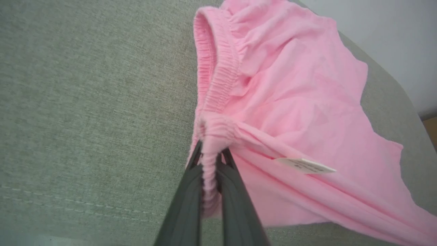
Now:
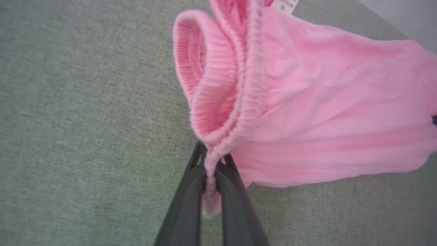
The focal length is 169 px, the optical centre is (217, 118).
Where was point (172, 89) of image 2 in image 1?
[181, 12]
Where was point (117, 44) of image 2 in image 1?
out of view
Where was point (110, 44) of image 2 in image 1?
out of view
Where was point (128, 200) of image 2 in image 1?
[146, 78]
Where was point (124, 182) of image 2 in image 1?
[144, 64]
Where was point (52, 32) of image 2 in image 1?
out of view
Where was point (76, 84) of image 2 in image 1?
out of view
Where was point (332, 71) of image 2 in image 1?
[292, 24]
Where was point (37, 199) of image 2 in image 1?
[67, 66]
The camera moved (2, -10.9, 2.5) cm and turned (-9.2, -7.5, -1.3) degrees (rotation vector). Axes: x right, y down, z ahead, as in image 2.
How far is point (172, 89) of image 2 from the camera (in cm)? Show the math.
Same point in image 1: (181, 12)
Lens distortion: small
With the camera's turn undone = (181, 12) rotated by (9.2, 7.5, 1.3) degrees = (204, -28)
Shift in y = -28 - 89 = -117 px
Pixels from centre = -28 - 118 = -146 px
Depth = (focal length * move down - pixels from centre * move ahead) / shift = (169 * (-10.9) - (-146) * 2.5) / (-117) = (-1842.1 - (-365)) / (-117) = -1477.1 / (-117) = 12.6 cm
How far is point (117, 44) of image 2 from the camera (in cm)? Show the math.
Same point in image 1: out of view, so can't triangulate
Depth ≈ 12.1 cm
